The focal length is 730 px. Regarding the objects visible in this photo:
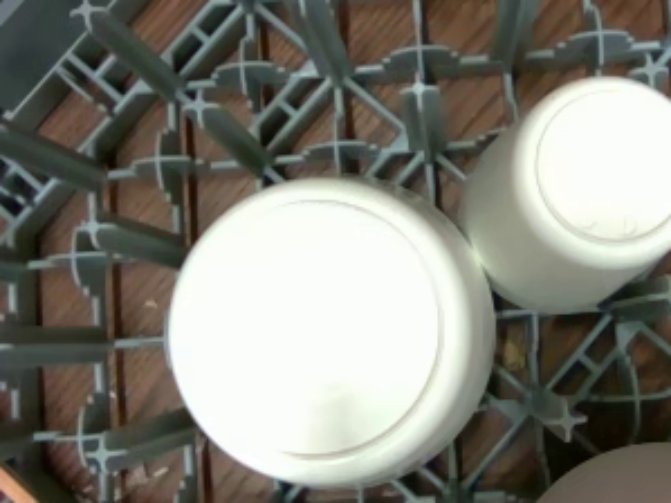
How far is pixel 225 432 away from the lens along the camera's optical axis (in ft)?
0.77

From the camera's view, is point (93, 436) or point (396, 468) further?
point (93, 436)

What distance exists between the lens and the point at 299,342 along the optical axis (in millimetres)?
233

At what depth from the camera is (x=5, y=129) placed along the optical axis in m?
0.28

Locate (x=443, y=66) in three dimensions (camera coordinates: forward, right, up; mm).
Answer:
(322, 49, 82)

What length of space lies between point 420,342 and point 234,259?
0.07m

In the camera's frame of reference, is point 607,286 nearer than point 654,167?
No

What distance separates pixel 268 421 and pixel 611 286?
0.12 m

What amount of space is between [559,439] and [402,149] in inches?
5.57

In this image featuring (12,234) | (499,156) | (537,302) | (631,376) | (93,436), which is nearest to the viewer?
(499,156)

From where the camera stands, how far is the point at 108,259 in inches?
13.33

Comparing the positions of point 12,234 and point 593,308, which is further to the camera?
point 12,234

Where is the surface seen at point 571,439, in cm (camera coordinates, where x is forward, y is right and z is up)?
(29.0, 9.8, -7.8)

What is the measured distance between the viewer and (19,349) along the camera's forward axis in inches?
10.99

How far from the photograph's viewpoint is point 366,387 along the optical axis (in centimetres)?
23.0

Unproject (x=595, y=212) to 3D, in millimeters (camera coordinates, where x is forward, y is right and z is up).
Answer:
(205, 76, 11)

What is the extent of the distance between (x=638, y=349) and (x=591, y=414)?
35mm

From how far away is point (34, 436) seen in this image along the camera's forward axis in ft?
1.09

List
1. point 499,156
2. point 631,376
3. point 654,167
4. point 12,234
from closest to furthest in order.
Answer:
1. point 654,167
2. point 499,156
3. point 631,376
4. point 12,234

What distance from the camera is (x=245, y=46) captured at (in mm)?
338

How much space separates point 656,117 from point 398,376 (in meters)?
0.11

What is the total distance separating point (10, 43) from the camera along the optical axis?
319 mm

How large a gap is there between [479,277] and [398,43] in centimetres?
13.3
